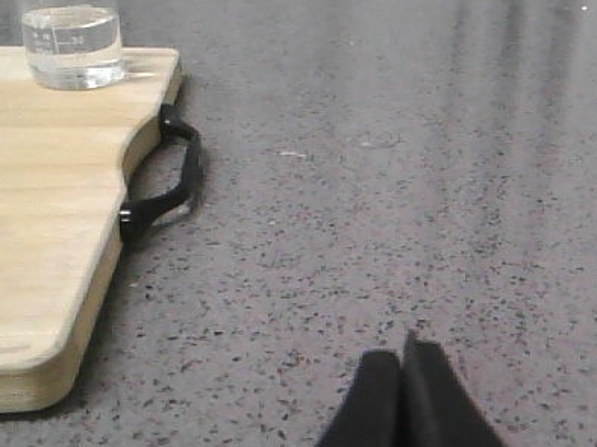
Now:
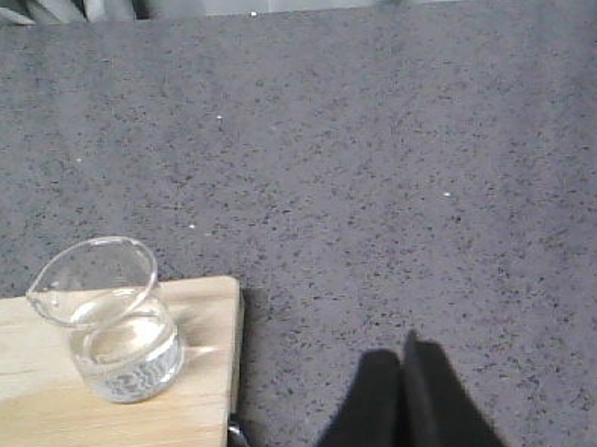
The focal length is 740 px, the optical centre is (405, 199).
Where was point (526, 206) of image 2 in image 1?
[440, 56]
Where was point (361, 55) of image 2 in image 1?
out of view
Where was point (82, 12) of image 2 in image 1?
out of view
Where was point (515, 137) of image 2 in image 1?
[435, 28]
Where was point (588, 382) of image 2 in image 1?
[484, 127]
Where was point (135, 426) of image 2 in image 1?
[73, 99]
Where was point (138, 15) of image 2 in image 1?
out of view
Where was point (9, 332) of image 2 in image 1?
out of view
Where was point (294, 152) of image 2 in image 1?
[238, 23]
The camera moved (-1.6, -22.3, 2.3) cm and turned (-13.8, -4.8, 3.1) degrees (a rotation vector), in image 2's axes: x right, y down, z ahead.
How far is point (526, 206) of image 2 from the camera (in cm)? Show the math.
In image 1: (440, 56)
Lens distortion: small
Without the rotation = (440, 56) rotated by (13.8, 4.8, -3.1) degrees = (495, -148)
Shift in y = -148 − 206 = -354 px
Pixels from centre = -148 − 199 = -347 px
Depth = (focal length × move down − pixels from centre × move ahead) / shift = (740 × (-22.3) − (-347) × 2.3) / (-354) = (-16502 − (-798.1)) / (-354) = -15703.9 / (-354) = 44.4 cm
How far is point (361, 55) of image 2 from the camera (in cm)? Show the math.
In image 1: out of view, so can't triangulate
Depth ≈ 57.7 cm
